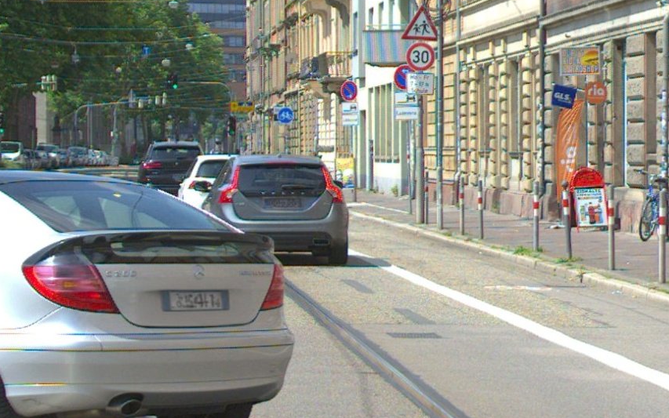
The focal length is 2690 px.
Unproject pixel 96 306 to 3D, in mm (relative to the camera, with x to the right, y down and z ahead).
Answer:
(-1078, 437, 12232)

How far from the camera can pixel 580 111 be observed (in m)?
53.4

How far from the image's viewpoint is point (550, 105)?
56.3 metres

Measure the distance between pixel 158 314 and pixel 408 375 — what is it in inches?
233

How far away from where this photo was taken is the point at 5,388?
12681 millimetres

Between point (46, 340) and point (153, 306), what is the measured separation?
511 mm

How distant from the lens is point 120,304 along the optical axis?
12408 mm

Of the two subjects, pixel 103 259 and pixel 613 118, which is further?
pixel 613 118

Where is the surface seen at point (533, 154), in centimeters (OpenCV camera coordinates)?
(441, -122, 5948)

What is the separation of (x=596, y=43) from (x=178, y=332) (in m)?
38.7

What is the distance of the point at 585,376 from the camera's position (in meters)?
18.0

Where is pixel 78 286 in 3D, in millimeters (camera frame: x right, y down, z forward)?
(-1176, 354, 12432)

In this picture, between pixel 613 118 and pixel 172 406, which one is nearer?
pixel 172 406

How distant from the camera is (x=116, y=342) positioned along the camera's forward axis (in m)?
12.3

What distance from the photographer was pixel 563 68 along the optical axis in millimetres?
54289

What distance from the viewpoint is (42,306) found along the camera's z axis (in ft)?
40.6

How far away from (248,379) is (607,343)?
867 cm

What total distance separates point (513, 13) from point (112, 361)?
50.8 m

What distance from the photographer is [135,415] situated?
40.7ft

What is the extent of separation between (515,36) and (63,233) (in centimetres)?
4927
